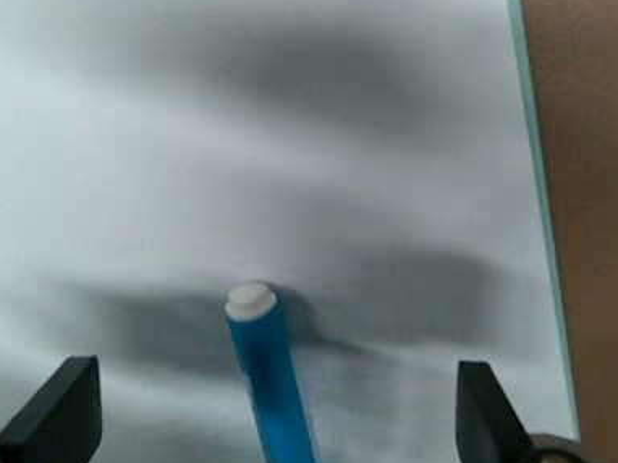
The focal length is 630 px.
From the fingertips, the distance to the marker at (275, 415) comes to 3.0 cm.
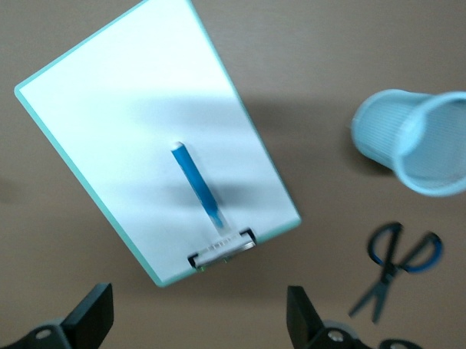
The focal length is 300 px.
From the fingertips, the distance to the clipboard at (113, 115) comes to 25.6 cm.
